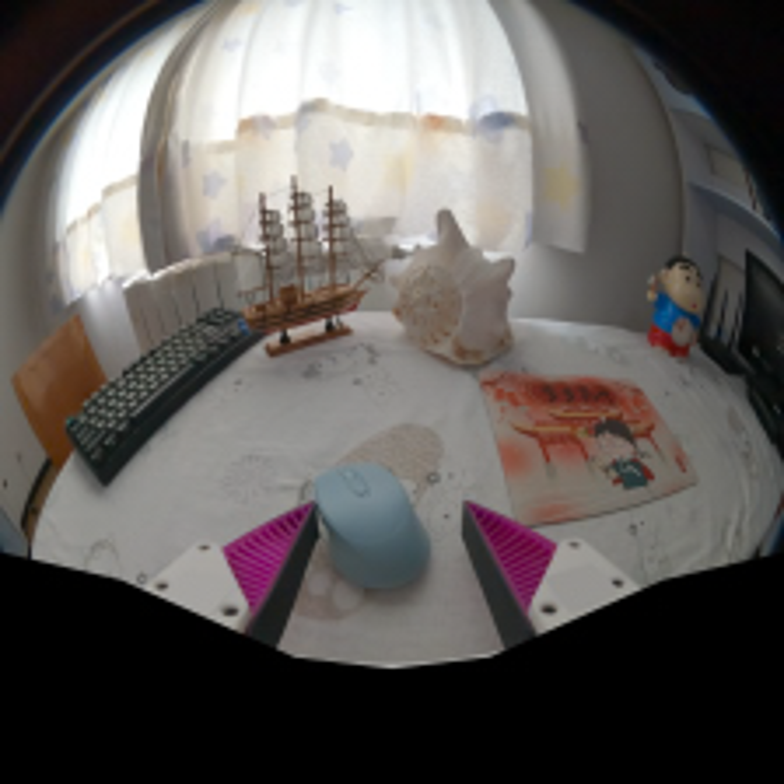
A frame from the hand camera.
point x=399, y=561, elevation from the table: 0.041 meters
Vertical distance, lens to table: 0.195 meters
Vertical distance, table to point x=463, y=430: 0.000 meters
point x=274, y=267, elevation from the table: 0.120 meters
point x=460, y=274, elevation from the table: 0.105 meters
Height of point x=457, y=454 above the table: 0.000 meters
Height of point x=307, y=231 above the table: 0.160 meters
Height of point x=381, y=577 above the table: 0.032 meters
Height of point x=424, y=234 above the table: 0.119 meters
